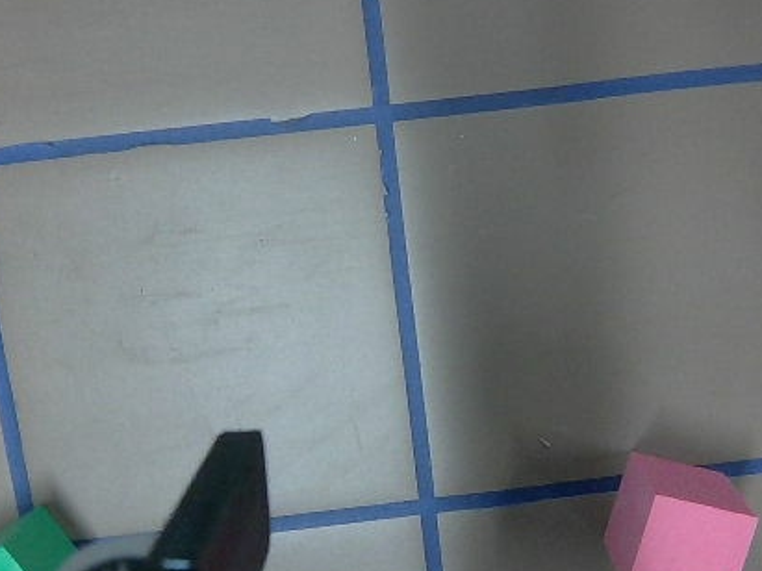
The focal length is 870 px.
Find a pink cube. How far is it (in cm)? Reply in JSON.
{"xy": [681, 527], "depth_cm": 47.3}
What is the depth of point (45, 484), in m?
0.518
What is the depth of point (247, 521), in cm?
13.2
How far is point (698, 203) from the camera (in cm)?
50.8
